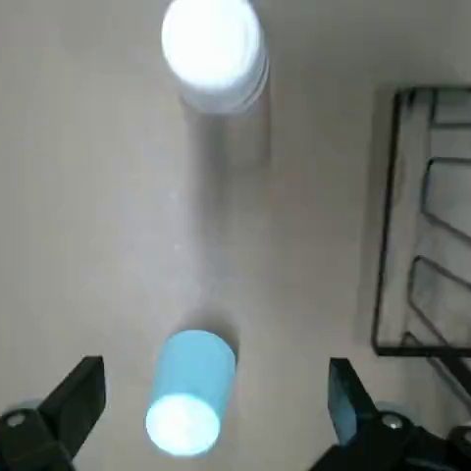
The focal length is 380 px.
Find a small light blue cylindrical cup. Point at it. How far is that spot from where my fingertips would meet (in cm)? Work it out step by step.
Where the fingertips would meet: at (219, 364), depth ~ 15.6 cm
Small light blue cylindrical cup: at (188, 388), depth ~ 28.8 cm
Ahead = object depth - fingertip depth = 28.8 - 15.6 = 13.2 cm
Right of the fingertips ~ -3.0 cm
Down from the fingertips ~ 6.1 cm
Straight-line distance = sqrt(ahead**2 + right**2 + down**2) = sqrt(13.2**2 + (-3.0)**2 + 6.1**2) = 14.8 cm
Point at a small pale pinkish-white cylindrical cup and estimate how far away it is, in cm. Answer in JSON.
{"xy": [214, 47], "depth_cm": 21.9}
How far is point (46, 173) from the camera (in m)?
0.32
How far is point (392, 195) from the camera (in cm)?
31.8
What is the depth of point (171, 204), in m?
0.33
